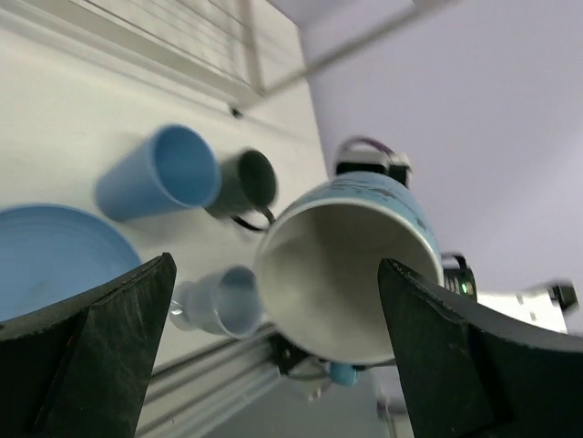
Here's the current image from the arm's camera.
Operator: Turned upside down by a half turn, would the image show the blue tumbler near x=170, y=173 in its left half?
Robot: no
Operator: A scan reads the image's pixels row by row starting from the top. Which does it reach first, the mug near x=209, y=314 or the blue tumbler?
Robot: the blue tumbler
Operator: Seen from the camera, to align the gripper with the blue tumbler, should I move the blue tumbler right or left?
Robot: right
